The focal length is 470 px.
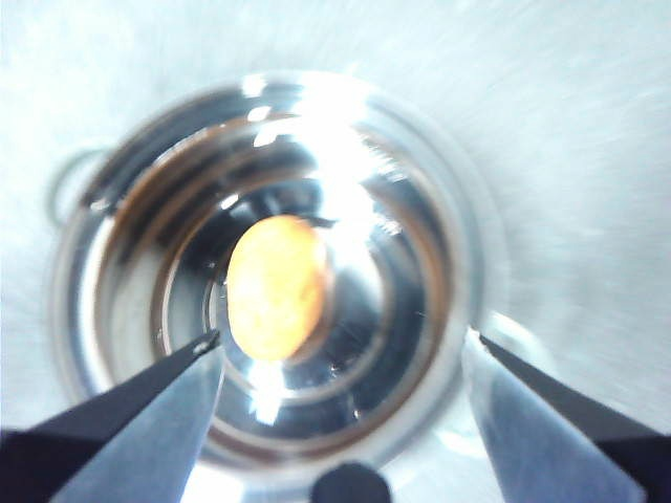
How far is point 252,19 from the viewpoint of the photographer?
456 millimetres

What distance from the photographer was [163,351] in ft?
1.018

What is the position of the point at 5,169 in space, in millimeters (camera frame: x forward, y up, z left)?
(436, 74, 311)

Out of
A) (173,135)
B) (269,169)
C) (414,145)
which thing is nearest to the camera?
(414,145)

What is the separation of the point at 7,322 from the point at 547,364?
43.2 centimetres

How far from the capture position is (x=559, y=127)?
1.301 ft

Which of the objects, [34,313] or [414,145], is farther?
[34,313]

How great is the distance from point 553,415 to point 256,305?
20.1 centimetres

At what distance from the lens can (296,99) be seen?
0.875 ft

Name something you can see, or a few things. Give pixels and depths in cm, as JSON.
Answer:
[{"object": "potato", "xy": [278, 286], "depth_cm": 26.6}]

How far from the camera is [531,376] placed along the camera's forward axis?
0.102m

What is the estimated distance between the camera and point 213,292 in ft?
1.109

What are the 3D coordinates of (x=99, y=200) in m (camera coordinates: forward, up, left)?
(0.287, 0.030, 0.148)

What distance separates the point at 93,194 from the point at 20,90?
26.3 cm

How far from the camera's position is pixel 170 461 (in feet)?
0.305

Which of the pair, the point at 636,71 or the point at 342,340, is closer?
the point at 342,340

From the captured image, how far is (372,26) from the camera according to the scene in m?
0.442

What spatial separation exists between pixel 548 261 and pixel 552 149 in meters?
0.097
